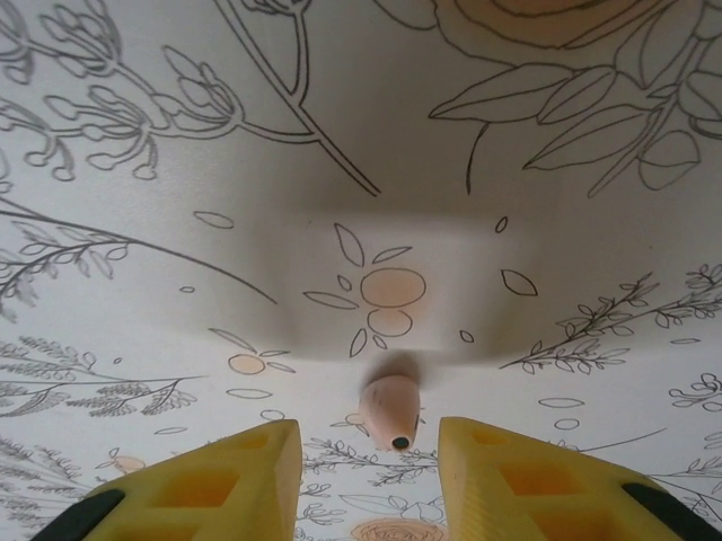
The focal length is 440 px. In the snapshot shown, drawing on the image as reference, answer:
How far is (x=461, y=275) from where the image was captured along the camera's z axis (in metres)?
0.084

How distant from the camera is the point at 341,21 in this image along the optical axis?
0.056 metres

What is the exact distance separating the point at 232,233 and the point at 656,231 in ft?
0.244

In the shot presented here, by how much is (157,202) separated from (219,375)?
50mm

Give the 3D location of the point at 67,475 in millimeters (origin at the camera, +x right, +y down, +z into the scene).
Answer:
(-103, 71, 150)

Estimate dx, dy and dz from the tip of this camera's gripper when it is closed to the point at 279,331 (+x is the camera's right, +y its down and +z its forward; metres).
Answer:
(-0.020, -0.022, 0.003)

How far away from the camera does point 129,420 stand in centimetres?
12.4

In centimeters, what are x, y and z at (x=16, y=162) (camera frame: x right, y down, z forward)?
(-5.7, -1.8, 7.1)

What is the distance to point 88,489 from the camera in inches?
6.25

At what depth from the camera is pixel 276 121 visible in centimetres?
6.5

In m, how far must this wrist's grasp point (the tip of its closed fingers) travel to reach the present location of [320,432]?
0.036

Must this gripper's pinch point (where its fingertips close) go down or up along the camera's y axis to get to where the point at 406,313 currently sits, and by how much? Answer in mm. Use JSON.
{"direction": "up", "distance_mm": 27}

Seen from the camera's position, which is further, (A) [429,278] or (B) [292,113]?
(A) [429,278]

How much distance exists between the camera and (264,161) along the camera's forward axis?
70 mm

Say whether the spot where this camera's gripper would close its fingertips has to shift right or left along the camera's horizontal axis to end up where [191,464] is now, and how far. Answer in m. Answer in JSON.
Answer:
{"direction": "left", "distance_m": 0.029}

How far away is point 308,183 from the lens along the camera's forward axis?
0.236 feet

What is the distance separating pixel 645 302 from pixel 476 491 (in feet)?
0.172

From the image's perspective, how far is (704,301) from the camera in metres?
0.086

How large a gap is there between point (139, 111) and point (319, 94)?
0.027 meters

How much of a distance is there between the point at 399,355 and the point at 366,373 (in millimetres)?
11

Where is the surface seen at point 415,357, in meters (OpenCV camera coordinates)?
(0.012, 0.020, 0.101)

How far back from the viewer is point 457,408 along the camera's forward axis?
11.4 cm

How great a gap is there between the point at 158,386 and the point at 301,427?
4.0cm

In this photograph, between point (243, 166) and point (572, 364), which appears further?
point (572, 364)

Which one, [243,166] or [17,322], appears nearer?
[243,166]
